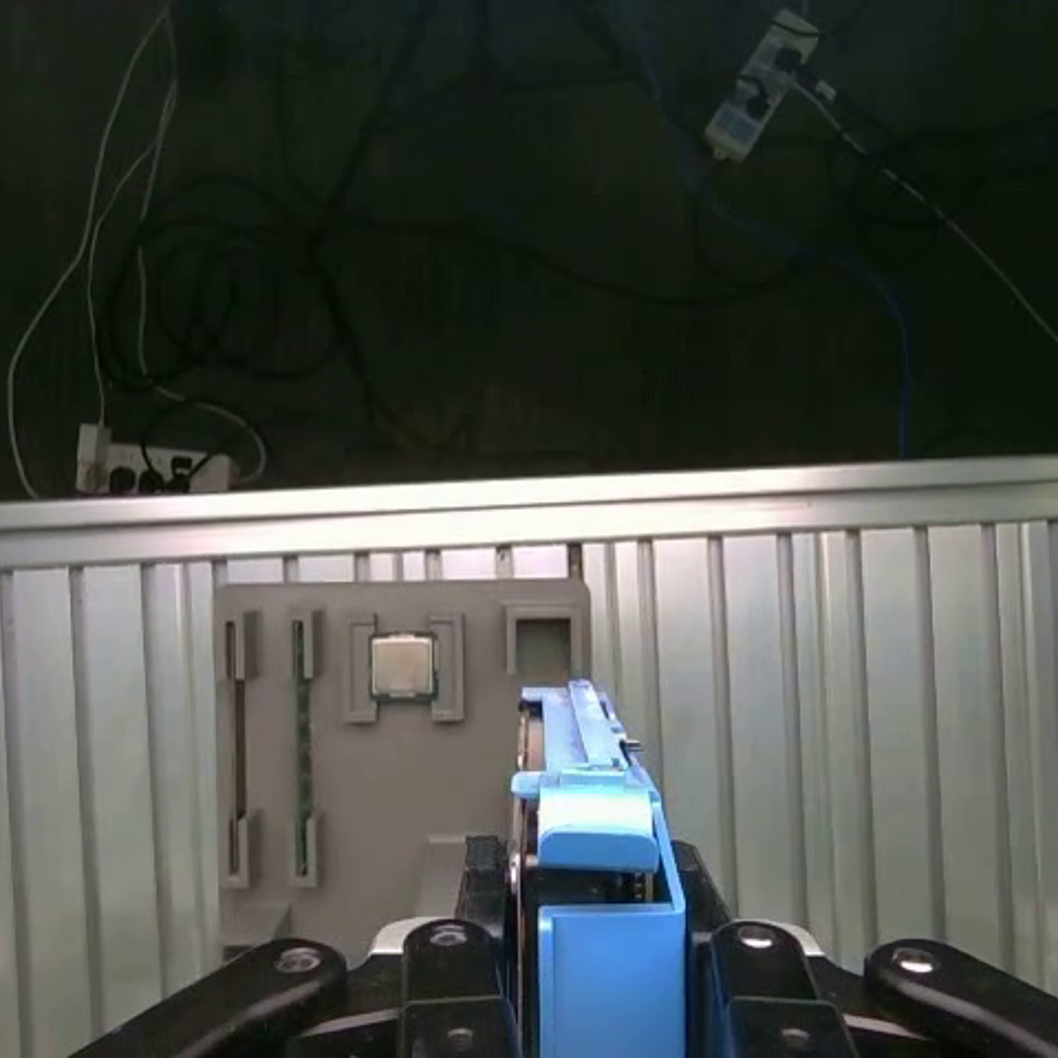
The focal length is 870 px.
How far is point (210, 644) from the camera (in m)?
0.487
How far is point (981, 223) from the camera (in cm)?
135.2
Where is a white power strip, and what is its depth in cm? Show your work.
Pixel: (102, 461)
Opposite edges: (77, 458), (235, 468)
Span in the image = √((235 - 77)² + (468 - 458)²) = 158 px
Physical span ≈ 22.8 cm
Depth = focal length × physical span / span in the image = 870 × 22.8 / 158 = 125.5 cm
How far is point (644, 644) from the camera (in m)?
0.495
